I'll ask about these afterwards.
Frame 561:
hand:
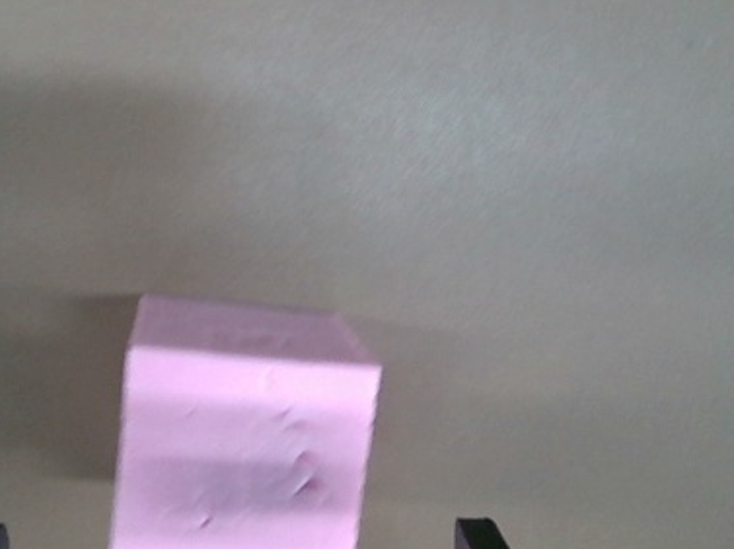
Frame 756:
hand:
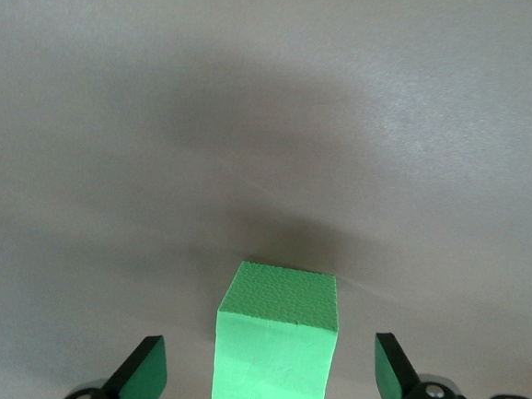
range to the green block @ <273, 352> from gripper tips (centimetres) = 1.9
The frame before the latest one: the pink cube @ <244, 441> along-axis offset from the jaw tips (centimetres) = 2.9
